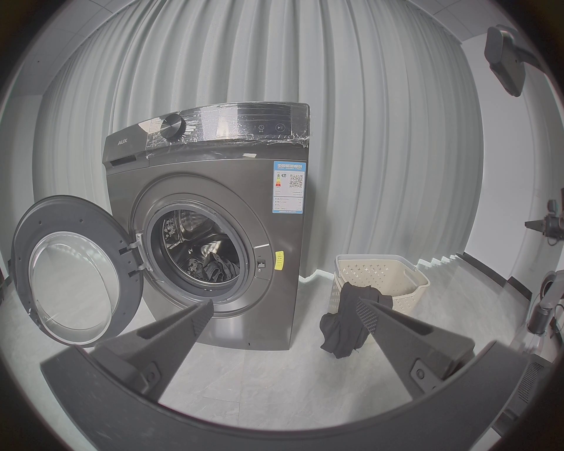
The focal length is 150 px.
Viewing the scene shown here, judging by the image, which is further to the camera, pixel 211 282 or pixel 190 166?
pixel 211 282

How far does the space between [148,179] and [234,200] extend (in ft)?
0.795

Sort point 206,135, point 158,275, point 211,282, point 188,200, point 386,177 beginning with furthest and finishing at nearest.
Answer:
point 386,177 > point 211,282 > point 158,275 > point 188,200 > point 206,135

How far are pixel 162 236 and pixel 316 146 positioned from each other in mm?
822

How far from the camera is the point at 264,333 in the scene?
0.485 m

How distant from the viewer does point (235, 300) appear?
429mm

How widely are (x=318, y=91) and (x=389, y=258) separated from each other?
3.168 feet

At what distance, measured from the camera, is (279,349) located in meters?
0.537

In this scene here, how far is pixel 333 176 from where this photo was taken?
893 mm

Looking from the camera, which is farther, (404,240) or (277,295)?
(404,240)

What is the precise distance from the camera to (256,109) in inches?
10.40

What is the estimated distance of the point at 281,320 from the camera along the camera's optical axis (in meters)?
0.461

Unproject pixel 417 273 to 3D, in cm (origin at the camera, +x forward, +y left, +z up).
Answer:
(52.2, -60.5, -21.4)

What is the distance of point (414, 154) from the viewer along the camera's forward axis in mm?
777

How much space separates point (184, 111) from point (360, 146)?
0.865m

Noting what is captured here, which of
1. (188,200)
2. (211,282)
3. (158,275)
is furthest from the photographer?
(211,282)

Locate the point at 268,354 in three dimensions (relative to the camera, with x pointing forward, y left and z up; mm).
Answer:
(532, 56, -550)

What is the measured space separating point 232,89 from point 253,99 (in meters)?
0.156

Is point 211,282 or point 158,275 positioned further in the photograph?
point 211,282

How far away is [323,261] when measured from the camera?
42.63 inches

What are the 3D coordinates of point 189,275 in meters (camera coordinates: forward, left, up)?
(0.496, 0.339, -0.185)

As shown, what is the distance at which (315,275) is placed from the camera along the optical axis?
42.60 inches

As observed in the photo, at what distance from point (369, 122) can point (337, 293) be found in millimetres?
970
